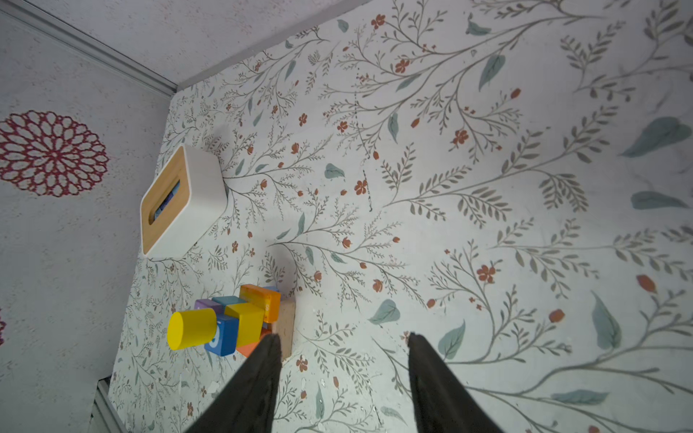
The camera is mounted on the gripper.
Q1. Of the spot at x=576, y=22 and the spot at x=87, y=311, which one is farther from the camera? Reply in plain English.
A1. It would be the spot at x=87, y=311.

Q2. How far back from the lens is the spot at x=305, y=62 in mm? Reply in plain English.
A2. The spot at x=305, y=62 sits about 359 millimeters away.

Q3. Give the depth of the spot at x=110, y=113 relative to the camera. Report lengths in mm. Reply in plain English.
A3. Depth: 597 millimeters.

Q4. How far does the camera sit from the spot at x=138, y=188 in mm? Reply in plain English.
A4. About 651 millimeters.

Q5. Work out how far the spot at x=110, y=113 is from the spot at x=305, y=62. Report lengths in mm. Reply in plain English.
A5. Looks like 574 millimeters.

